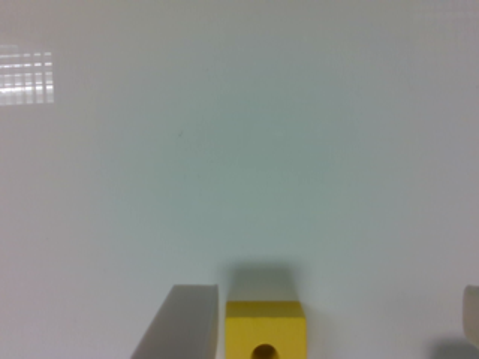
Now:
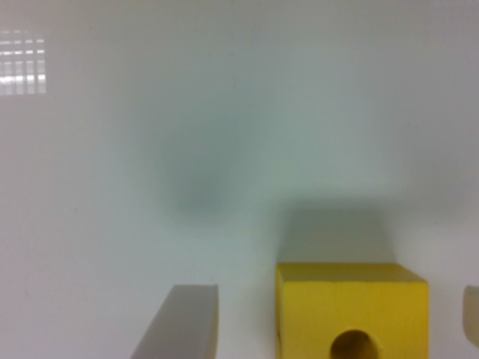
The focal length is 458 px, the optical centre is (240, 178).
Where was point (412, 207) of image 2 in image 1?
[308, 268]
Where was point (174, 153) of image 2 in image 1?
[163, 236]
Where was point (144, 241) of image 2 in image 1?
[146, 289]
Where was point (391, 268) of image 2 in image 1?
[292, 307]
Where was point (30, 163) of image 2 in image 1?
[76, 243]
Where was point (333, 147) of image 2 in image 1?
[260, 232]
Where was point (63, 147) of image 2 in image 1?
[96, 233]
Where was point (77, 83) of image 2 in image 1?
[104, 194]
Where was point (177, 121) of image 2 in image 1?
[165, 217]
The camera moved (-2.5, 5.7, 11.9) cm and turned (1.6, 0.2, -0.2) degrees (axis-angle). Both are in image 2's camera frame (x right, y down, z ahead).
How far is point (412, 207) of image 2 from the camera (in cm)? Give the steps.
In image 1: (308, 268)
Lens distortion: small
Corrected for the turn = (308, 268) rotated by (-1.6, -0.2, 0.2) degrees = (306, 282)
Shift in x = 306 - 412 = -106 px
Pixels from centre = 306 - 240 = 66 px
Depth = (focal length × move right - pixels from centre × move ahead) / shift = (458 × (-2.5) - 66 × 11.9) / (-106) = (-1145 - 785.4) / (-106) = -1930.4 / (-106) = 18.2 cm
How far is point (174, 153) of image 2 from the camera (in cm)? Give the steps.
In image 1: (163, 236)
Lens distortion: small
Corrected for the turn = (163, 236) rotated by (-1.6, -0.2, 0.2) degrees = (161, 249)
Shift in y = 249 - 153 = 96 px
Pixels from centre = 249 - 178 = 71 px
Depth = (focal length × move down - pixels from centre × move ahead) / shift = (458 × 5.7 - 71 × 11.9) / 96 = (2610.6 - 844.9) / 96 = 1765.7 / 96 = 18.4 cm
